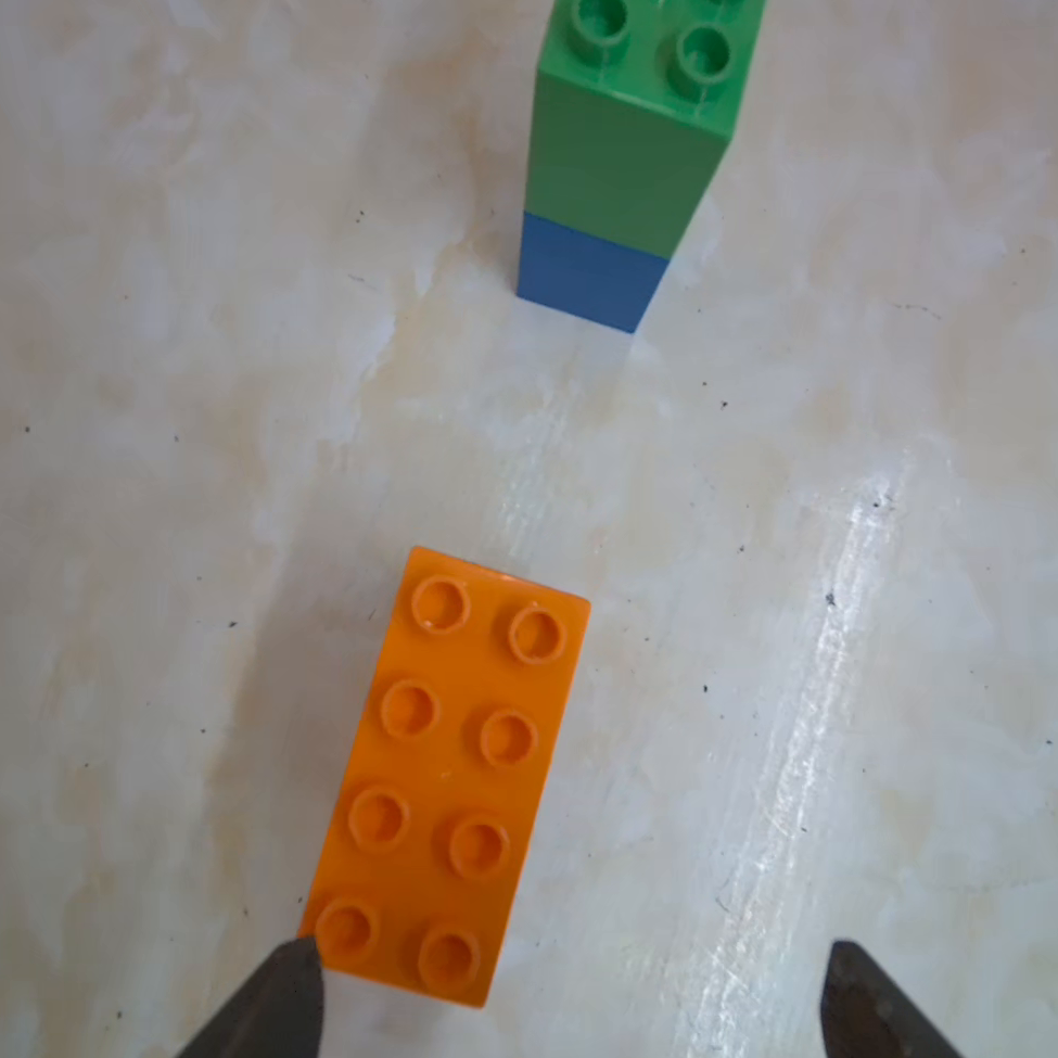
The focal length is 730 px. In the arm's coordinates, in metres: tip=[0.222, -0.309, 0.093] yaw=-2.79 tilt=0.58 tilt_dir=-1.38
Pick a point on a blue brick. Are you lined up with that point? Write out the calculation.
Blue brick: pixel (588, 277)
Where the gripper would land: (536, 818)
Error right in the picture ≈ 0.010 m
Error up in the picture ≈ 0.117 m
Picture right, in the arm's axes = (cos(yaw), sin(yaw)) = (cos(-2.79), sin(-2.79)) = (-0.939, -0.344)
Picture up, in the arm's axes = (-sin(yaw), cos(yaw)) = (0.344, -0.939)
Move = error right · picture right + error up · picture up = 0.010 · (-0.939, -0.344) + 0.117 · (0.344, -0.939) = (0.031, -0.113) m
New position = tip + move = (0.222, -0.309) + (0.031, -0.113) = (0.253, -0.422) m
Distance to move = √(0.031² + (-0.113)²) = 0.117 m
Lined up (within 0.02 m)? 0.117 ≥ 0.02, so no
